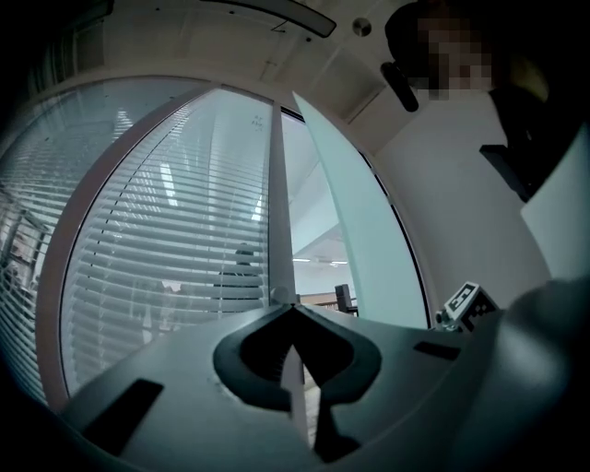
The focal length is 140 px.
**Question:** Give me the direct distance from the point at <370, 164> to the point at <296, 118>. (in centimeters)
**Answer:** Around 71.9 cm.

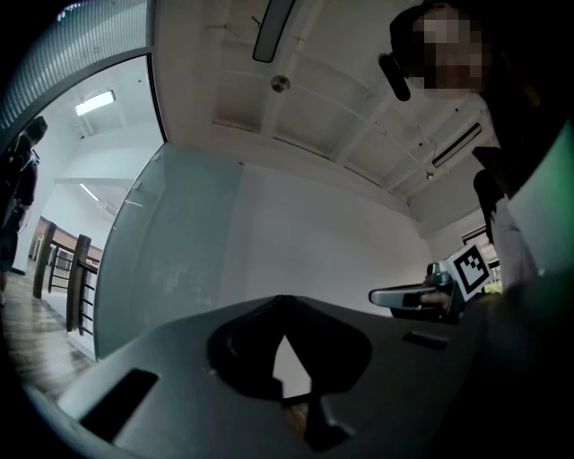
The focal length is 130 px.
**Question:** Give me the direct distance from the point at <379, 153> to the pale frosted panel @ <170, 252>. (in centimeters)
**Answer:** Around 361.7 cm.

